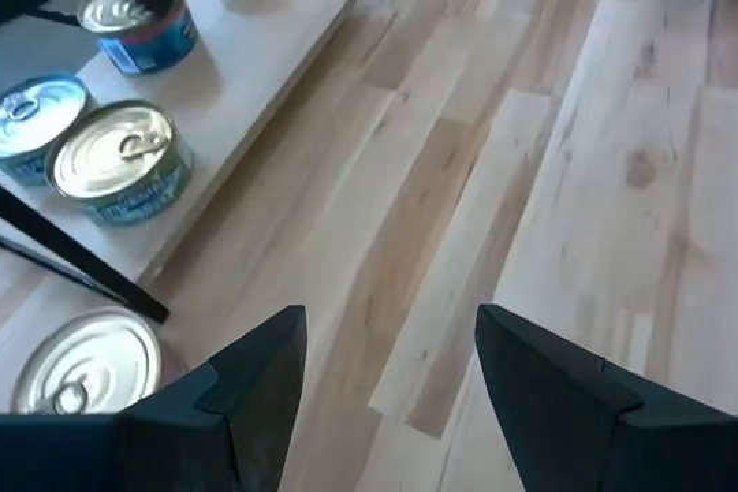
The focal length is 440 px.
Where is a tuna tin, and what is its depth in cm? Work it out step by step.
Location: (40, 107)
Edges: (1, 169), (57, 75)
Size in pixels = √((57 − 1)² + (169 − 75)²) = 109 px
Actual size ≈ 7.9 cm
Distance = focal length × actual size ÷ size in pixels = 440 × 7.9 ÷ 109 = 31.9 cm
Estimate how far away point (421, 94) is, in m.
0.376
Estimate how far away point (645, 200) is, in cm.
29.3
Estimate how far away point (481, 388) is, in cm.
24.8
